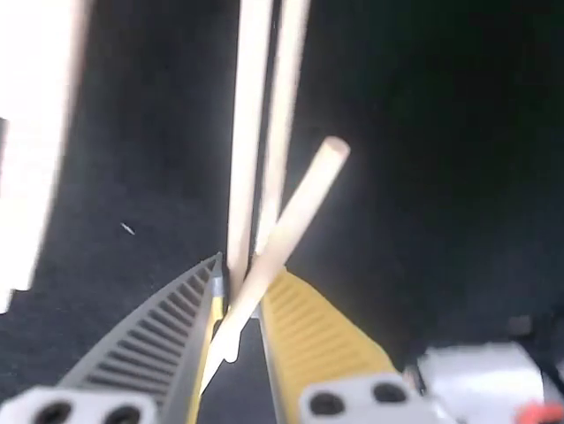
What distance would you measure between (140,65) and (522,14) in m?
0.11

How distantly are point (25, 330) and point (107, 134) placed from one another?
95 millimetres

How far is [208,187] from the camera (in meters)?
0.14

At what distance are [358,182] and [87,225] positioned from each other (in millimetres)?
96

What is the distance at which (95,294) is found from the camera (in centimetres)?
15.4

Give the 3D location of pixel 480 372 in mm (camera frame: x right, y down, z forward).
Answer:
(93, 75, 193)

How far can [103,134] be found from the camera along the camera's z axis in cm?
12.3

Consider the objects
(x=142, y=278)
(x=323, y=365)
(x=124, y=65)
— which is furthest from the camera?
(x=142, y=278)

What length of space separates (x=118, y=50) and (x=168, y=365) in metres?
0.09

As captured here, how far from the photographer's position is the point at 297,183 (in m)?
0.14

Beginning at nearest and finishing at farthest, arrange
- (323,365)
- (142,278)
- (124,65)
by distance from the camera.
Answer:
1. (323,365)
2. (124,65)
3. (142,278)

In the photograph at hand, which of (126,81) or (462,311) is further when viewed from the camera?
(462,311)

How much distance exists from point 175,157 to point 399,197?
7.9cm

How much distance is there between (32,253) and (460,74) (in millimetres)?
153

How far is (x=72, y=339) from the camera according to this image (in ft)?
0.54

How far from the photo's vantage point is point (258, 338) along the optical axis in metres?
0.17

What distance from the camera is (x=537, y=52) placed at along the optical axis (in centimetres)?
12.4

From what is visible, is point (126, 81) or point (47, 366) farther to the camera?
point (47, 366)

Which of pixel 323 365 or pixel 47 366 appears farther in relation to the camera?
pixel 47 366

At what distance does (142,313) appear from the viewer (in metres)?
0.10

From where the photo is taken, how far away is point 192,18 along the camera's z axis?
11.0 cm

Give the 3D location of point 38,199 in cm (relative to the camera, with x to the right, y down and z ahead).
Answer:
(-7.8, -0.4, 12.7)

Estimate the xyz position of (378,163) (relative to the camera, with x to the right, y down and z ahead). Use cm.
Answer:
(3.3, -1.7, 13.8)
